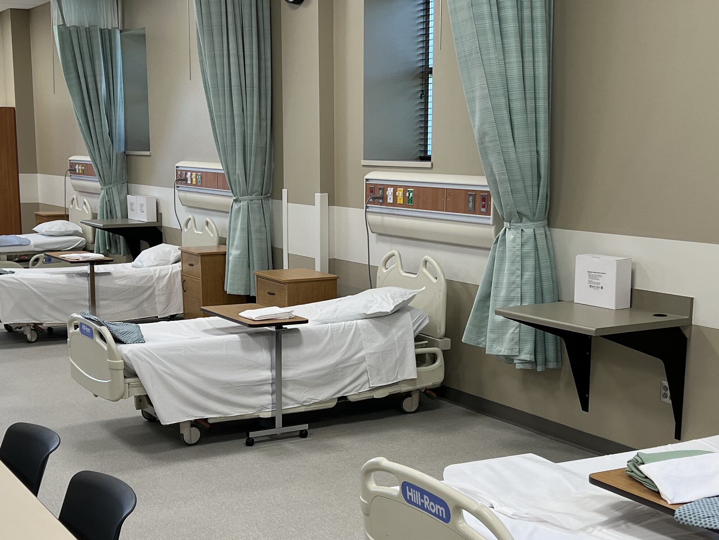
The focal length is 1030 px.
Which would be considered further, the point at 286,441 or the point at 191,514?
the point at 286,441

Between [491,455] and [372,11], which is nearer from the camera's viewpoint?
[491,455]

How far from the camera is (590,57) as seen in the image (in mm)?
4857

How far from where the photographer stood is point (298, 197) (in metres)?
7.12

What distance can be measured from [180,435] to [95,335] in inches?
26.8

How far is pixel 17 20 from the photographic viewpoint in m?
12.7

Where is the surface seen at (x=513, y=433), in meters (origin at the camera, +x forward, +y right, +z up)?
(5.40, 0.81, -0.86)

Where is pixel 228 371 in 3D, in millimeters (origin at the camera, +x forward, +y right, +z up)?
(5208, -659, -513)

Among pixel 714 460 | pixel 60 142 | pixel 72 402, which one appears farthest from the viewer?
pixel 60 142

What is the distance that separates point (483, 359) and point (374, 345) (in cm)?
66

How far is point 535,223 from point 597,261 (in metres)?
0.42

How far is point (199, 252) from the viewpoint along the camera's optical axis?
7.84 m

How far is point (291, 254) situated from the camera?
7.31 metres

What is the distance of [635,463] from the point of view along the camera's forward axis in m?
2.71

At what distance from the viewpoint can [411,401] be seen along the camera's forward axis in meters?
5.81

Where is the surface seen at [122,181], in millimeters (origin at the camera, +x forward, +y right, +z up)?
(10060, -2287, 849)

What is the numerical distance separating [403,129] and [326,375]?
190cm

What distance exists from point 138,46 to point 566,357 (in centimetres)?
662

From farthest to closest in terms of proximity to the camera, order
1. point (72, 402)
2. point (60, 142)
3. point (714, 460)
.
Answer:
point (60, 142), point (72, 402), point (714, 460)

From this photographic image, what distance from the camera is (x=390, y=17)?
648 cm

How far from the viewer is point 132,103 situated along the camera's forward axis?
34.3ft

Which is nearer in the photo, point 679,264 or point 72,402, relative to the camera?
point 679,264

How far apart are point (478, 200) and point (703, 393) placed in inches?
65.8
